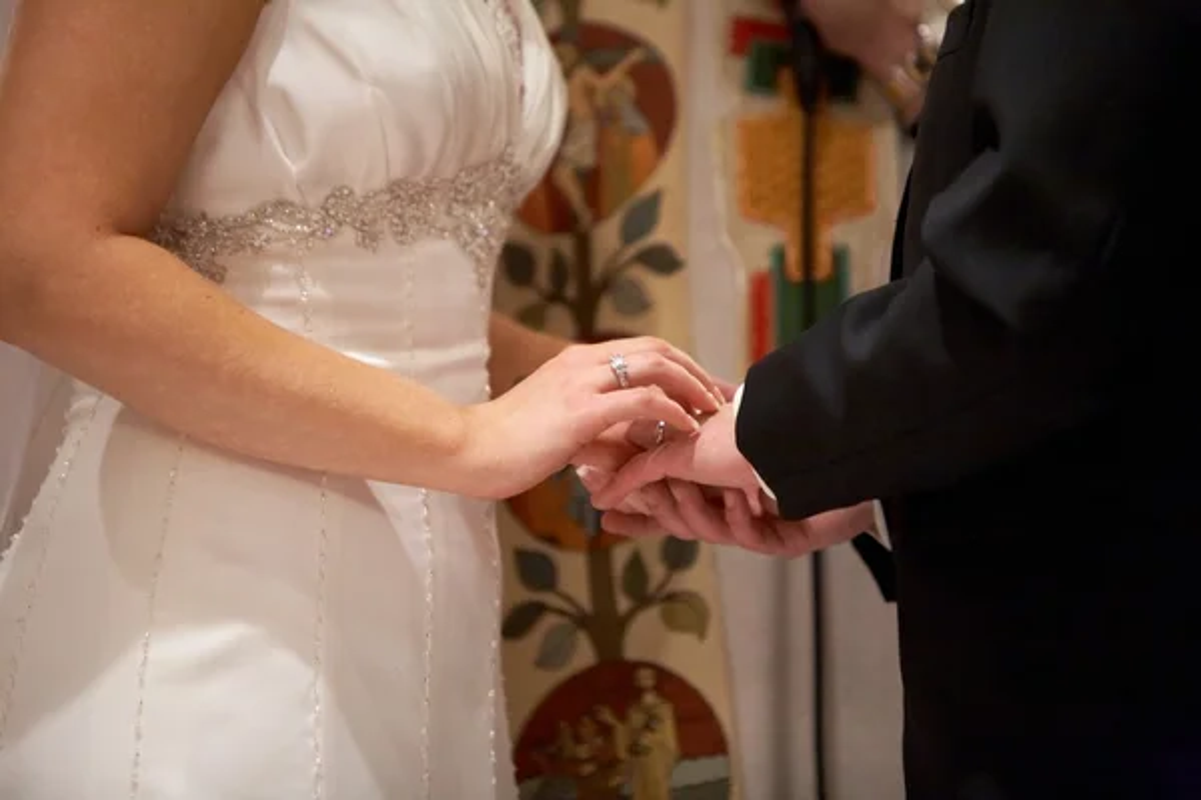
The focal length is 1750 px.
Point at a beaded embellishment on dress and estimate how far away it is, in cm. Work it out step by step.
Location: (363, 215)
Edge pixels: (155, 243), (515, 203)
Size in pixels = √((515 − 155)² + (243 − 203)²) = 362 px
True size ≈ 23.5 cm
Depth = focal length × true size ÷ size in pixels = 1750 × 23.5 ÷ 362 = 113.6 cm
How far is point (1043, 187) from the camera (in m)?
0.935
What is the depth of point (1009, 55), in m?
0.949
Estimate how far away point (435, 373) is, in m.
1.175
